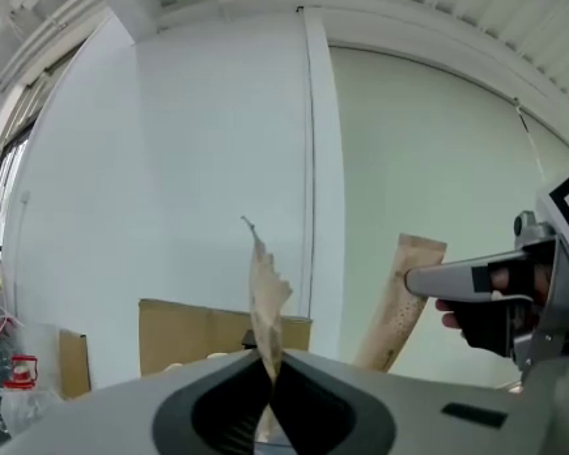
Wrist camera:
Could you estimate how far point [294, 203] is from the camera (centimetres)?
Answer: around 66.6 centimetres
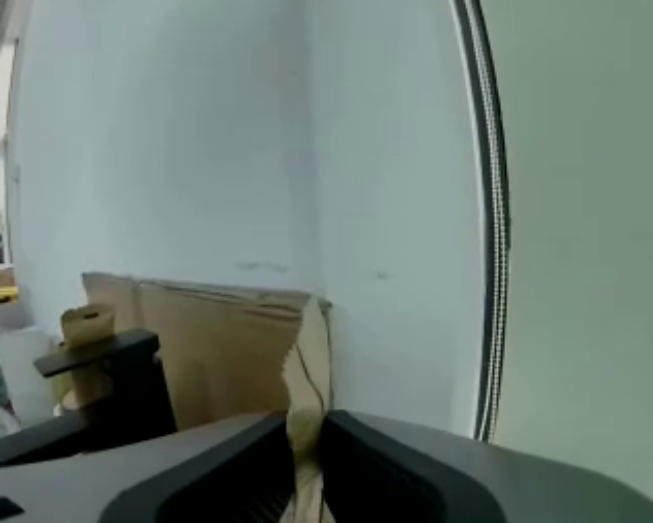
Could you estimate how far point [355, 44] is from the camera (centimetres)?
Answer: around 20.4 centimetres
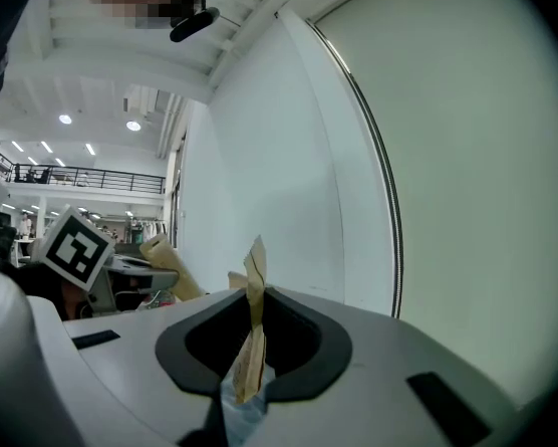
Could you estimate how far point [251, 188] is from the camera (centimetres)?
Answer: around 68.8 centimetres
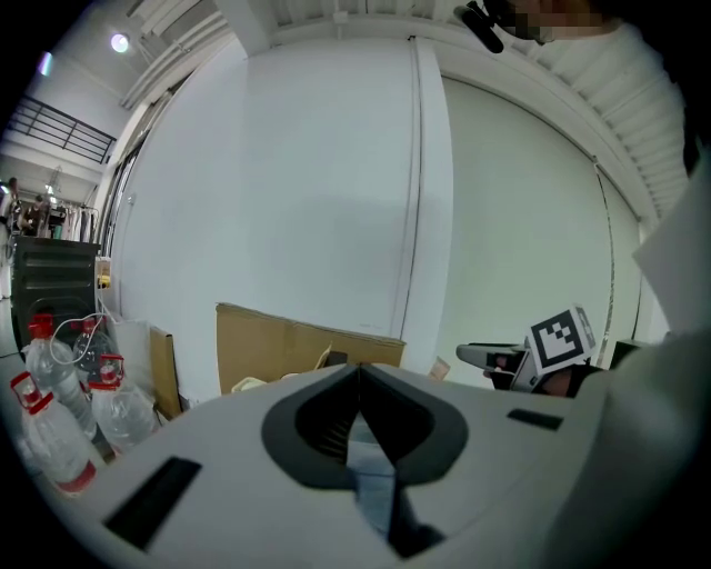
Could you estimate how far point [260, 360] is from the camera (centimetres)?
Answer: around 44.7 centimetres
